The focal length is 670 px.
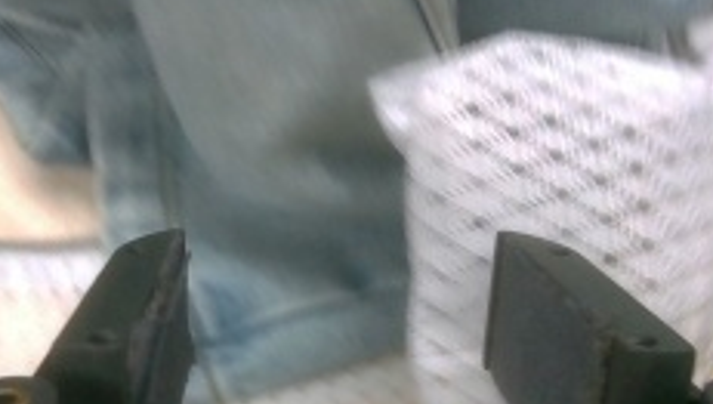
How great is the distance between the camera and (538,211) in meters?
0.111

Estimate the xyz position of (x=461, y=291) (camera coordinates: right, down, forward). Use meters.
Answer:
(0.017, 0.015, 0.113)

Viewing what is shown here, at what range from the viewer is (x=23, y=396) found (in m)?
0.062

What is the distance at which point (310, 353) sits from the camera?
0.150 m

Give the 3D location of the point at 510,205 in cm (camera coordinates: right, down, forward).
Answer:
(2.4, 0.1, 11.1)

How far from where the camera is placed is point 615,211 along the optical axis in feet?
0.361

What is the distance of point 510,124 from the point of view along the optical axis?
11.0cm

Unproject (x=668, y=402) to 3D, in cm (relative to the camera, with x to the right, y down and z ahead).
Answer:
(3.2, 2.1, 7.2)

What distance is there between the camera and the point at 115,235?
170 millimetres

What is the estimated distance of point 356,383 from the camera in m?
0.150

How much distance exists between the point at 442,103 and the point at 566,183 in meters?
0.023

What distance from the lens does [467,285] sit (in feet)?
0.369

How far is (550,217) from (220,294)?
0.254 feet

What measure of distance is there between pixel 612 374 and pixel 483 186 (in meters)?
0.044

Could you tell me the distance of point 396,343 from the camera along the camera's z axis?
152mm

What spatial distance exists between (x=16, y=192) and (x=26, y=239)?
0.016 meters
